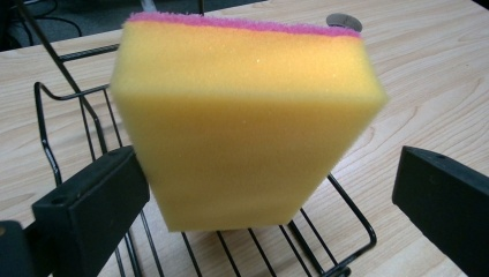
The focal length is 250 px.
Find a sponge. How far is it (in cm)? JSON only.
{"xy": [250, 97], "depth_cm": 6.1}
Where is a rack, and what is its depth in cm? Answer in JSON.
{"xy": [141, 259], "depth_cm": 16.4}
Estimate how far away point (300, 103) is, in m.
0.062
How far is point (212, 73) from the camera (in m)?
0.062
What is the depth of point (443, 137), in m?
0.242
